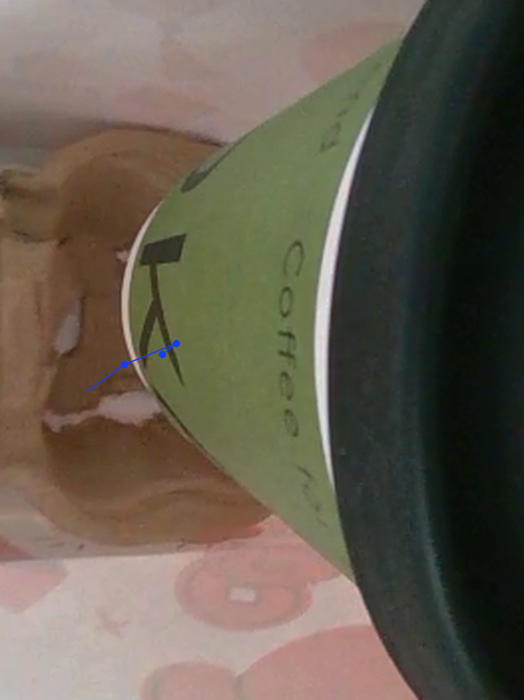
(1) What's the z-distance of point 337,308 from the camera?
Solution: 6.0 cm.
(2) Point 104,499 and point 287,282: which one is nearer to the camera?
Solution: Point 287,282.
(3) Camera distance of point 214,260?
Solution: 9.4 cm.
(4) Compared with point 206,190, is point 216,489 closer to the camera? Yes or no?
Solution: No.
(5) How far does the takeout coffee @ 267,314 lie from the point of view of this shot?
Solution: 7.8 cm.
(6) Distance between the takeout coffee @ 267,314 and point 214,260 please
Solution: 1.9 cm.
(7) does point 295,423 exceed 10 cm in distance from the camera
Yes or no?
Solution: No.
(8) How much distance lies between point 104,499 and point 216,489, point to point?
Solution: 3.6 cm.
